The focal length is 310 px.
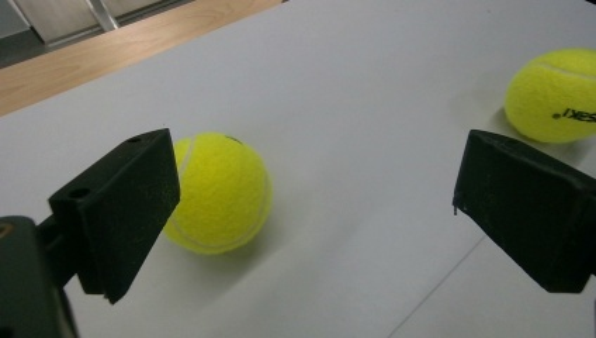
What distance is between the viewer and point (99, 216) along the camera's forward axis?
6.1cm

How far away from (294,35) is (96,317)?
0.927 ft

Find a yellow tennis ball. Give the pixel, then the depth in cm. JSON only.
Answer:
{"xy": [218, 192], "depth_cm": 14.4}

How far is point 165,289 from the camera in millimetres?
173

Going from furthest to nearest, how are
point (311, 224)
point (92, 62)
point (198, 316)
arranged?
point (92, 62) > point (311, 224) > point (198, 316)

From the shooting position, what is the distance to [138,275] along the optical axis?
0.581 feet

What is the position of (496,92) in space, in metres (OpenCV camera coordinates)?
(0.181, -0.070, 0.275)

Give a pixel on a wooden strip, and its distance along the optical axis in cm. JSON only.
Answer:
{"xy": [106, 52], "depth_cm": 32.3}

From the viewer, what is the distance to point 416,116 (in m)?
0.255

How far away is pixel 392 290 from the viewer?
0.177m

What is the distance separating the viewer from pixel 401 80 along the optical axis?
0.914ft

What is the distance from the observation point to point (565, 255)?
64 mm

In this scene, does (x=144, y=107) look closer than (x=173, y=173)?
No

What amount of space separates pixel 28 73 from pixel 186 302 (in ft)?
0.975

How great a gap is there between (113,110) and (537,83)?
12.57 inches

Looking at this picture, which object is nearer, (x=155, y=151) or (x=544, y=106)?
(x=155, y=151)

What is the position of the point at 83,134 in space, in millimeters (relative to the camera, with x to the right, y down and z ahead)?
(-165, -27, 234)

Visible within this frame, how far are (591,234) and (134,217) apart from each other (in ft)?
0.323

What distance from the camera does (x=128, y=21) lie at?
4.783 feet
